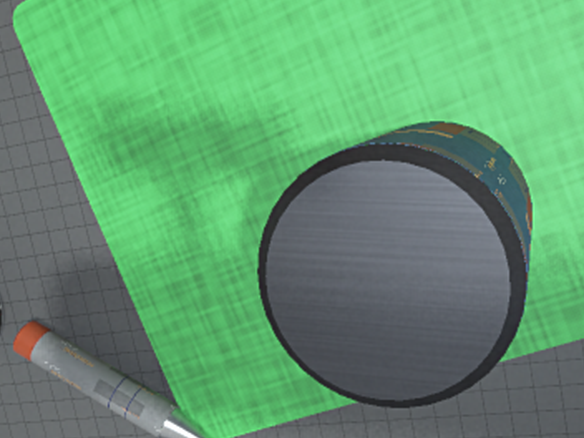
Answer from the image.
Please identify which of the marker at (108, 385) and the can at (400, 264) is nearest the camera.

the can

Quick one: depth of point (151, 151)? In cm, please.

33.9 cm

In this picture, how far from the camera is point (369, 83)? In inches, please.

12.0 in

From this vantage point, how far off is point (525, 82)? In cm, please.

28.6 cm

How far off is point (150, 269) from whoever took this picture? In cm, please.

35.0 cm

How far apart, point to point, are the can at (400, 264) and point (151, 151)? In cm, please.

17.1 cm

